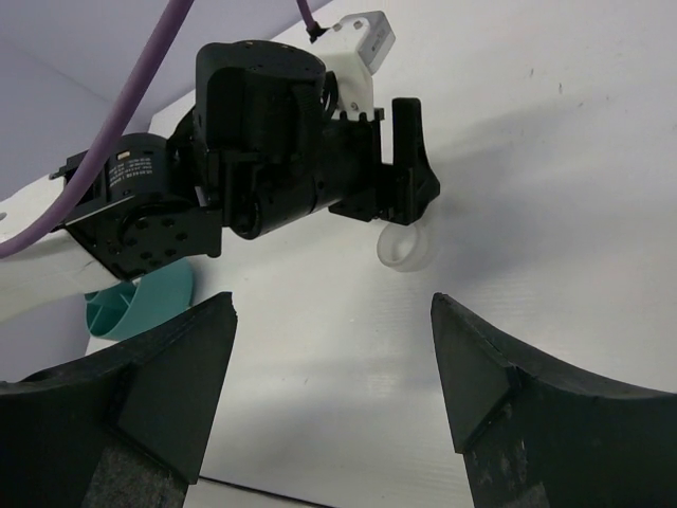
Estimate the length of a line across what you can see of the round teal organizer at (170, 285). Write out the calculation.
Physical size ≈ 16.2 cm
Edges: (86, 324), (193, 284)
Size in the image = √((193 - 86)² + (324 - 284)²) = 114 px
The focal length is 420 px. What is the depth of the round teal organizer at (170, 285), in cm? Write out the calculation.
Distance = focal length · physical size / size in the image = 420 · 16.2 / 114 = 59.7 cm
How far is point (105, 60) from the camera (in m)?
0.817
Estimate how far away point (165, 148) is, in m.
0.252
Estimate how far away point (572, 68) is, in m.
0.376
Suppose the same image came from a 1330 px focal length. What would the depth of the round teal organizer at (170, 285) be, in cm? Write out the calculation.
Distance = focal length · physical size / size in the image = 1330 · 16.2 / 114 = 189.0 cm
